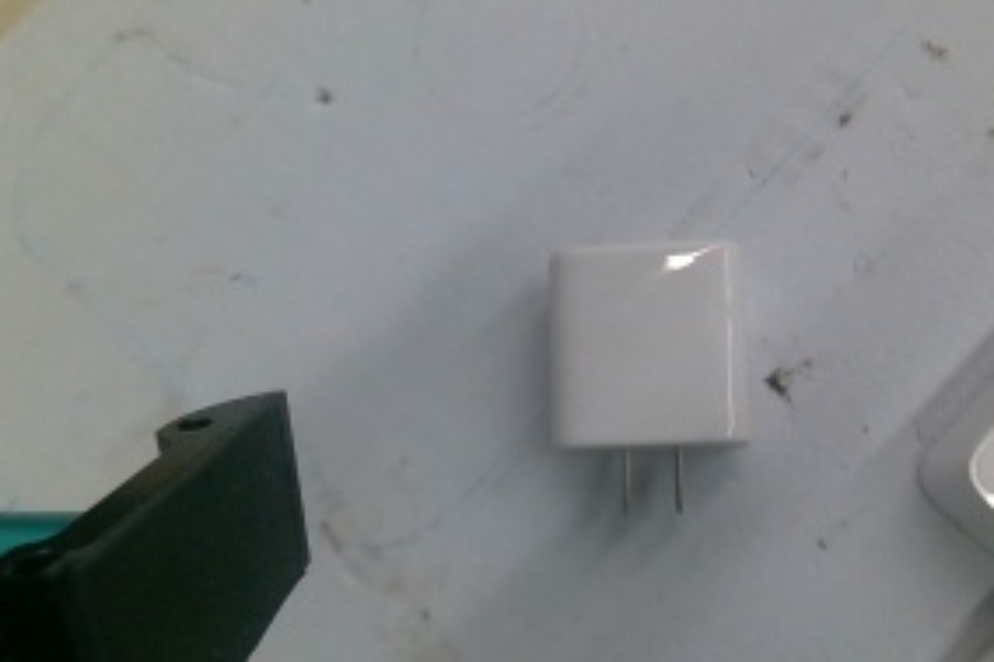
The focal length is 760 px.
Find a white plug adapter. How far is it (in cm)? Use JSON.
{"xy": [649, 345], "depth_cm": 17.6}
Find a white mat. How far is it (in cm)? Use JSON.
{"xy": [369, 204], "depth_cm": 21.4}
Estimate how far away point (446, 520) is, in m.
0.201
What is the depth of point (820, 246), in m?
0.203
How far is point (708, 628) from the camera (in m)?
0.192
